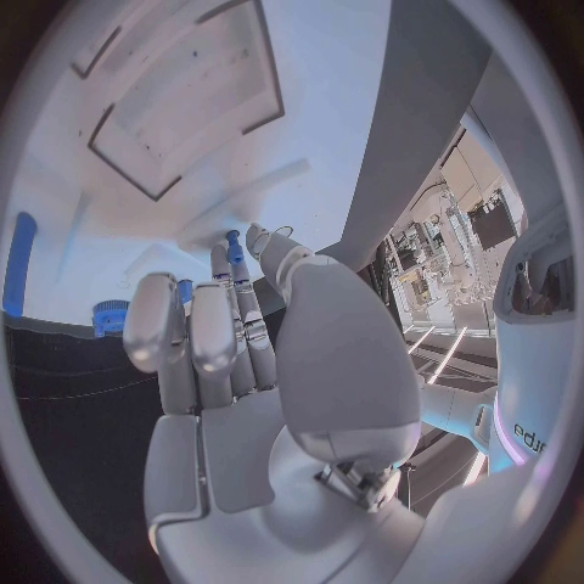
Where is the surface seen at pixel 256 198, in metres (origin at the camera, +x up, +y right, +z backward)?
(0.055, -0.022, -0.112)

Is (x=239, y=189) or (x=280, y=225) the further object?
(x=280, y=225)

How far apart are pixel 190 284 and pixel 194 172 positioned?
4.42 inches

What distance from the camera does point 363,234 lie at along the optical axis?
0.268m

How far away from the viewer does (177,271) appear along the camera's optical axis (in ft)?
0.465

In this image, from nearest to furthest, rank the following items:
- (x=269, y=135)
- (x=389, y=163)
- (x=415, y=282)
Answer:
(x=269, y=135)
(x=389, y=163)
(x=415, y=282)

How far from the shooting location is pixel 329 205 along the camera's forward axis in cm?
15.6

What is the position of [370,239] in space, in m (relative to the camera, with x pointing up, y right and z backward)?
(0.088, 0.178, -0.311)

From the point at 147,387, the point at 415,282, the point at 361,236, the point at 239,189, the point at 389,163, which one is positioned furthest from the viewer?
the point at 415,282

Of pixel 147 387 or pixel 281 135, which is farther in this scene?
pixel 147 387

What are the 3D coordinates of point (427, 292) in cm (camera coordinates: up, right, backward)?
(-2.0, 263.0, -236.4)

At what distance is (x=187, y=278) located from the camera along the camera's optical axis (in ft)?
0.519

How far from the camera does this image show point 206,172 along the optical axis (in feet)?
0.255

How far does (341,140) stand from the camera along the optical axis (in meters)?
0.091

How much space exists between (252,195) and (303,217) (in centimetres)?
6.5

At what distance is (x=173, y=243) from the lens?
0.368 feet

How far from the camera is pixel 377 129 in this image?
3.46 inches

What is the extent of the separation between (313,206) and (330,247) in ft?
0.409

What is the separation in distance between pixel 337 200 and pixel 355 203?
3.6cm

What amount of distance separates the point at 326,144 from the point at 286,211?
6.0 cm

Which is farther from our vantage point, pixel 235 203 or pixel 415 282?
pixel 415 282

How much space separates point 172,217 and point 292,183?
0.294ft

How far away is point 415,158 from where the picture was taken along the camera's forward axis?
124 millimetres
